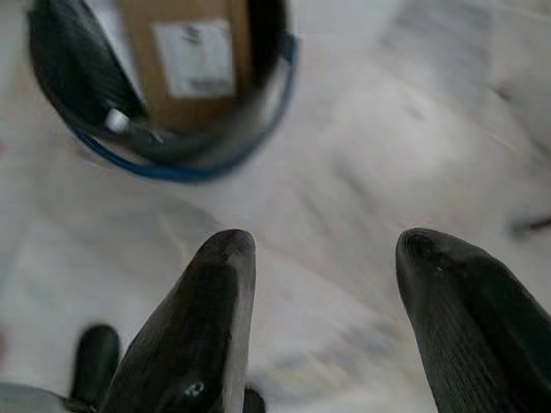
1. Estimate the distance that separates the surface at (145, 230) and the bin at (167, 122).
That's roughly 19.1 cm.
2. Depth of the bin at (167, 122) from the viewer?
About 57.2 cm.
3. Please tell me the depth of the surface at (39, 294) as seen from the camera.
64.5 cm from the camera.
4. Estimate the real-world distance between the surface at (268, 116) and the surface at (52, 299).
Looks like 44.8 cm.
5. How far from the camera would you say the surface at (387, 232) is?
I'd say 67.2 cm.
6. how far between the surface at (10, 243) and the surface at (387, 232)
It comes to 60.8 cm.
7. Which one is more distant from the lens: the surface at (268, 116) or the surface at (52, 299)?
The surface at (52, 299) is further away.
8. If I'm looking through this camera, how far away is the surface at (145, 230)?
Roughly 66.8 cm.
